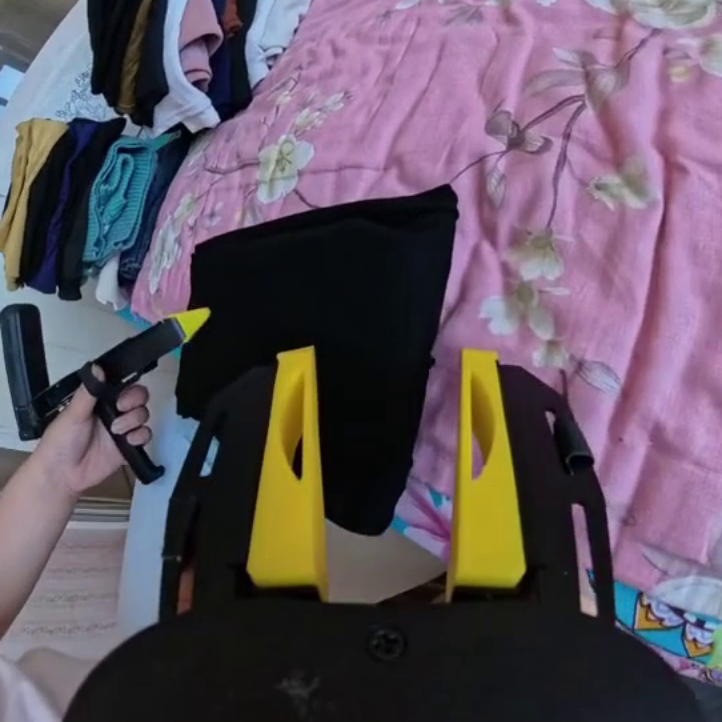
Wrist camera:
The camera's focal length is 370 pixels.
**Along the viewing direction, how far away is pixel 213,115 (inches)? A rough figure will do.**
roughly 18 inches

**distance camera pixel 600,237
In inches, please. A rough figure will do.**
roughly 6 inches

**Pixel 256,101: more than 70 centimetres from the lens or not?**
no

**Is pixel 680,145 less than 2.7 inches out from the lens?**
no

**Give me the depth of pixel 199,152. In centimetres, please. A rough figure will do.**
roughly 53 centimetres

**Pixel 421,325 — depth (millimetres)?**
roughly 196 millimetres

